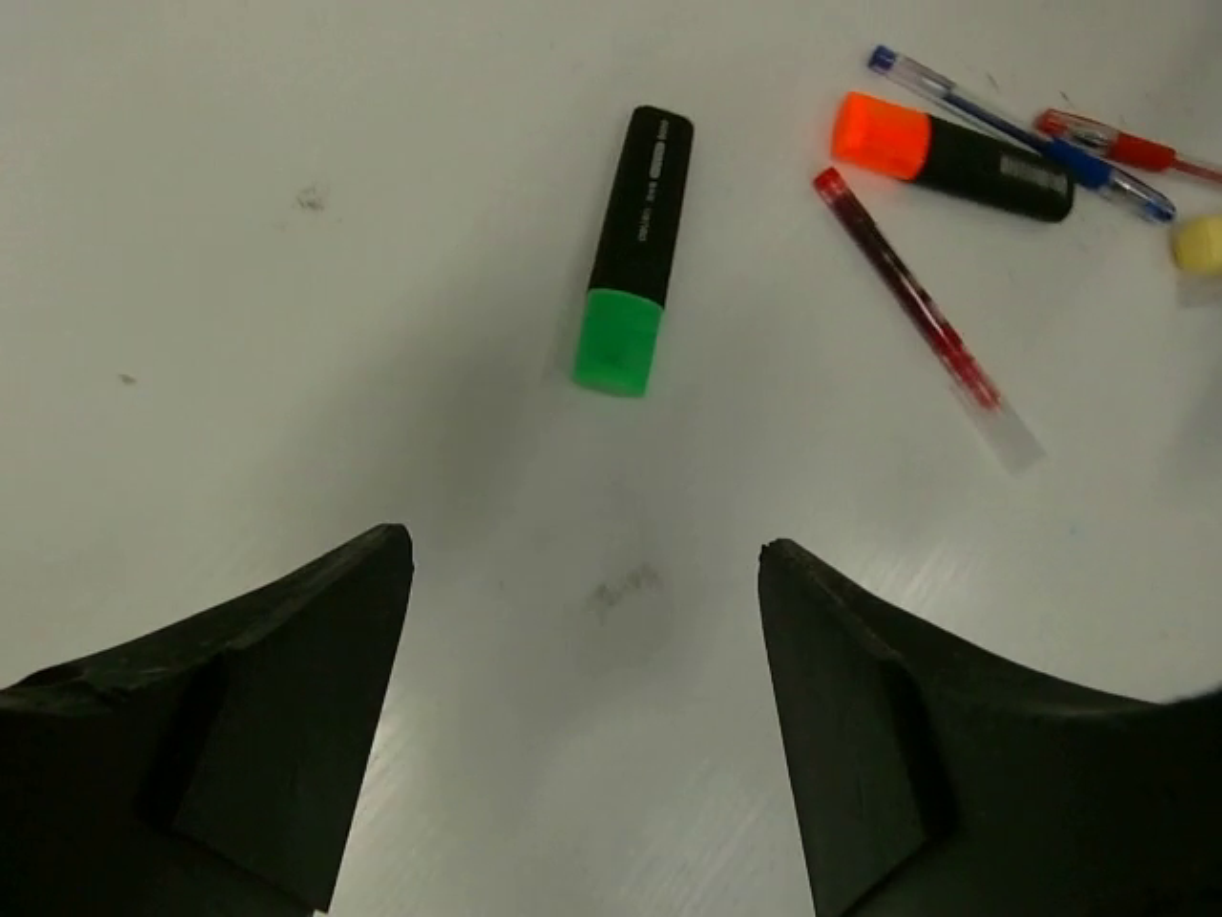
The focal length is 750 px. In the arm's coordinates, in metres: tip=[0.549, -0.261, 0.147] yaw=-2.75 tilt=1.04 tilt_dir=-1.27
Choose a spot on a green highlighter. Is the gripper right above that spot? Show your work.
Green highlighter: pixel (634, 249)
Spot straight below the gripper: (541, 562)
Gap right in the picture ≈ 0.028 m
Gap up in the picture ≈ 0.106 m
Picture right, in the arm's axes = (cos(yaw), sin(yaw)) = (cos(-2.75), sin(-2.75)) = (-0.924, -0.382)
Picture up, in the arm's axes = (-sin(yaw), cos(yaw)) = (0.382, -0.924)
Move = gap right · picture right + gap up · picture up = 0.028 · (-0.924, -0.382) + 0.106 · (0.382, -0.924) = (0.015, -0.109) m
New position = tip + move = (0.549, -0.261) + (0.015, -0.109) = (0.564, -0.370) m
Distance to move = √(0.015² + (-0.109)²) = 0.110 m
Lined up (within 0.02 m)? 0.110 ≥ 0.02, so no
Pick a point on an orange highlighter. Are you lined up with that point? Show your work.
Orange highlighter: pixel (951, 163)
Spot straight below the gripper: (541, 562)
Gap right in the picture ≈ 0.154 m
Gap up in the picture ≈ 0.155 m
Picture right, in the arm's axes = (cos(yaw), sin(yaw)) = (cos(-2.75), sin(-2.75)) = (-0.924, -0.382)
Picture up, in the arm's axes = (-sin(yaw), cos(yaw)) = (0.382, -0.924)
Move = gap right · picture right + gap up · picture up = 0.154 · (-0.924, -0.382) + 0.155 · (0.382, -0.924) = (-0.083, -0.202) m
New position = tip + move = (0.549, -0.261) + (-0.083, -0.202) = (0.466, -0.463) m
Distance to move = √((-0.083)² + (-0.202)²) = 0.218 m
Lined up (within 0.02 m)? 0.218 ≥ 0.02, so no
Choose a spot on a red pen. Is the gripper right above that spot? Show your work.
Red pen: pixel (921, 318)
Spot straight below the gripper: (541, 562)
Gap right in the picture ≈ 0.145 m
Gap up in the picture ≈ 0.096 m
Picture right, in the arm's axes = (cos(yaw), sin(yaw)) = (cos(-2.75), sin(-2.75)) = (-0.924, -0.382)
Picture up, in the arm's axes = (-sin(yaw), cos(yaw)) = (0.382, -0.924)
Move = gap right · picture right + gap up · picture up = 0.145 · (-0.924, -0.382) + 0.096 · (0.382, -0.924) = (-0.097, -0.144) m
New position = tip + move = (0.549, -0.261) + (-0.097, -0.144) = (0.452, -0.405) m
Distance to move = √((-0.097)² + (-0.144)²) = 0.174 m
Lined up (within 0.02 m)? 0.174 ≥ 0.02, so no
